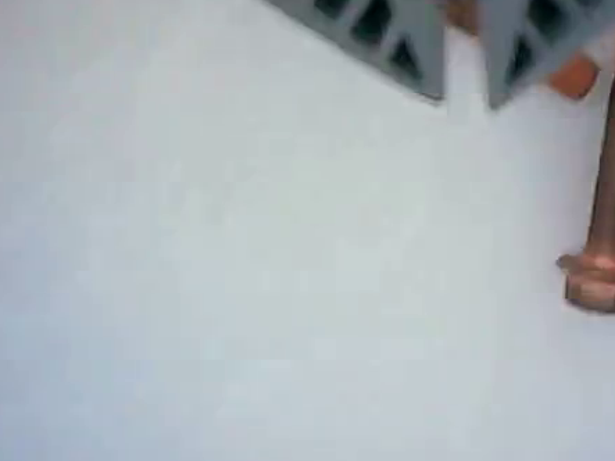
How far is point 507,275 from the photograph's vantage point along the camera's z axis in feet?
0.939

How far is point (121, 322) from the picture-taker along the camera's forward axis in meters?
0.307

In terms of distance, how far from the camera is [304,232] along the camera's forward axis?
306mm

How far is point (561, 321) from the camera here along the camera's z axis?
0.277 m

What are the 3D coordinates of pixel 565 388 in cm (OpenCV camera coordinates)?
(10.7, 6.5, 26.9)

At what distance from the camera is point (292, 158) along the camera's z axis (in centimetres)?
31.8

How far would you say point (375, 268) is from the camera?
296mm

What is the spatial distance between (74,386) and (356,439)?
138 millimetres

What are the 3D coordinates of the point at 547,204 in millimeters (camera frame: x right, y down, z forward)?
(109, -12, 293)

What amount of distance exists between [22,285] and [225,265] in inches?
4.31

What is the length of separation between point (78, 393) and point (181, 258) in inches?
3.20

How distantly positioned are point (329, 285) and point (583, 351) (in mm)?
111

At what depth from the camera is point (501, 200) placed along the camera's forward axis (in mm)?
297

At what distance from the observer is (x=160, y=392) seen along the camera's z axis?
0.963 ft
